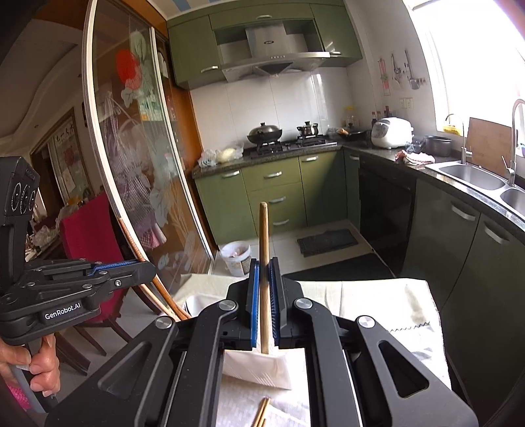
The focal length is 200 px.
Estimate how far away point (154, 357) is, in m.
0.04
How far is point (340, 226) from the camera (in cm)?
182.4
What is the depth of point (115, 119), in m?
0.67
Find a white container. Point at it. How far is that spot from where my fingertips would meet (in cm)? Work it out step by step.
Where the fingertips would meet: pixel (262, 272), depth ≈ 12.9 cm
White container: pixel (238, 257), depth ≈ 146.9 cm
Ahead = object depth - fingertip depth = 146.9 - 12.9 = 134.0 cm
Right of the fingertips ≈ -16.9 cm
Down from the fingertips ≈ 26.0 cm
Distance = sqrt(ahead^2 + right^2 + down^2) = sqrt(134.0^2 + (-16.9)^2 + 26.0^2) = 137.5 cm
